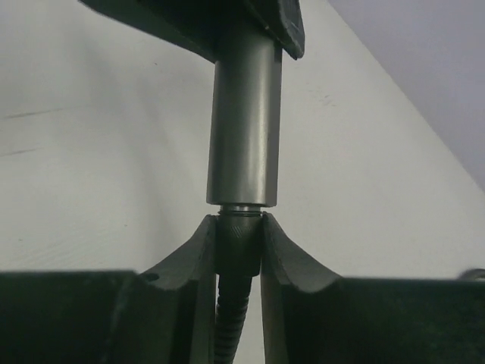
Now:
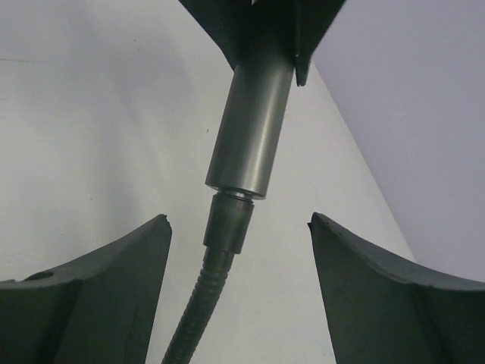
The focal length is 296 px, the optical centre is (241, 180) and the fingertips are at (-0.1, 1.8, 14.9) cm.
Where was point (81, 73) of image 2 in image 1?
[108, 109]
